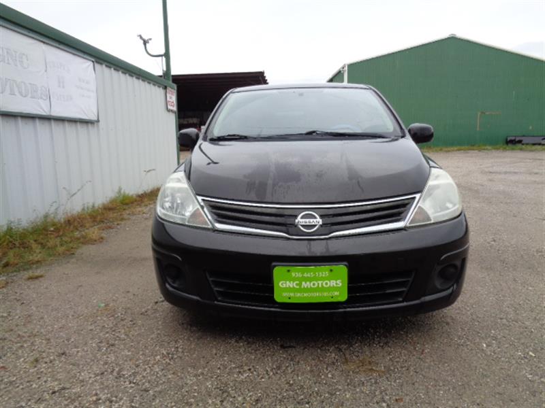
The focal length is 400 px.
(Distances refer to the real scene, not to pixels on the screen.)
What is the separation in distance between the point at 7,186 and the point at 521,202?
257 inches

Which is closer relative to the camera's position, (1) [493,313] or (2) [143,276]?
(1) [493,313]

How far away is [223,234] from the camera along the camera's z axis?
1847 mm

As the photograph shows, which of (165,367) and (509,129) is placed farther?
(509,129)

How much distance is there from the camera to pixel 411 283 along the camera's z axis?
183 centimetres

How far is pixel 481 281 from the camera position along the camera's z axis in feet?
9.44

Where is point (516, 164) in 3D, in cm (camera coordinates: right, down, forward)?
(715, -115, 1176)

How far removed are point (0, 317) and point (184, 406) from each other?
1.51 metres

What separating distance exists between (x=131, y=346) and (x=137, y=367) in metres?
0.22

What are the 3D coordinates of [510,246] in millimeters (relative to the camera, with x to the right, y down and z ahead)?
(2227, 398, 3748)

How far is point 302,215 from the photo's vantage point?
1820 mm

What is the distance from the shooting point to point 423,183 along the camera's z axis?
2.02 meters

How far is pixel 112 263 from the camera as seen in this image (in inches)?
134

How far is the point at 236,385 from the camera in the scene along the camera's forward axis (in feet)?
5.58

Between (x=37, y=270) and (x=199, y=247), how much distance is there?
2074mm

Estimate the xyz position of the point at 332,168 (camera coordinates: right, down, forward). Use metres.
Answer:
(0.31, -0.18, 2.07)

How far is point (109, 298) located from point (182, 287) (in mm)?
985

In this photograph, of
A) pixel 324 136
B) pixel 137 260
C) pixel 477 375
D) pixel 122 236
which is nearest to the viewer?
pixel 477 375

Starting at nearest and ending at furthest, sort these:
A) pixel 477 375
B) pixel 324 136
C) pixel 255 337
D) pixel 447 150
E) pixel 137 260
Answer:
pixel 477 375, pixel 255 337, pixel 324 136, pixel 137 260, pixel 447 150

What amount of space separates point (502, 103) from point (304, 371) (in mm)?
22721

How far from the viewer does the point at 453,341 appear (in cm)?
205

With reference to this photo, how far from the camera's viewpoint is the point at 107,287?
2855mm
